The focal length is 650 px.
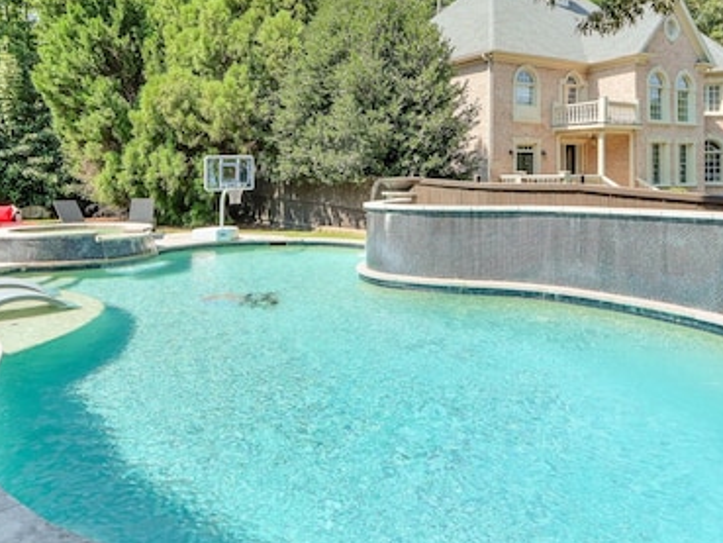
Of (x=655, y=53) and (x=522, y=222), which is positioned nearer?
(x=522, y=222)

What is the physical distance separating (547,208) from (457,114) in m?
11.4

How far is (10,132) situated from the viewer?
24.0 metres

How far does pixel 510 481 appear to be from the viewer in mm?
4276

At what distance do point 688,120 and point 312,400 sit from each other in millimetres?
27725

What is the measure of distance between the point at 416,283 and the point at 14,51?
22.0m

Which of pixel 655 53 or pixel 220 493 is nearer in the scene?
pixel 220 493

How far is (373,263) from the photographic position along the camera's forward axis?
468 inches

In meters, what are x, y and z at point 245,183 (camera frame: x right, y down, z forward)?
(-3.29, -2.52, 18.48)

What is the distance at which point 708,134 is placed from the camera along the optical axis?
29.4 meters

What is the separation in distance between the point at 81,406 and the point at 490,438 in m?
3.44

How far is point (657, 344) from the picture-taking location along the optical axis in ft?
24.5

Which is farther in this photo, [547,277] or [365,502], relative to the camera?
[547,277]

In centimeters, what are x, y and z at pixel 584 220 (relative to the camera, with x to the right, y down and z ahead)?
(321, -74, 944)

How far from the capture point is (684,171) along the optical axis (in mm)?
28659

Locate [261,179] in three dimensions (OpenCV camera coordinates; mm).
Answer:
(-3484, -3215, 22610)

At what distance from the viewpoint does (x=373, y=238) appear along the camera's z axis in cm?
1184

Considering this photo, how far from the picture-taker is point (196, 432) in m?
5.07

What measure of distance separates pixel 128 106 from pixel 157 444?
1954 cm

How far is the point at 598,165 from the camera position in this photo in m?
25.6

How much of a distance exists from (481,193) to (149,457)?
376 inches

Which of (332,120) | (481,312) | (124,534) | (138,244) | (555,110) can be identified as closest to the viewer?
(124,534)

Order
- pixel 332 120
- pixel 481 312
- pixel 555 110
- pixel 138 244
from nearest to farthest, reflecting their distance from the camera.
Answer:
pixel 481 312 < pixel 138 244 < pixel 332 120 < pixel 555 110
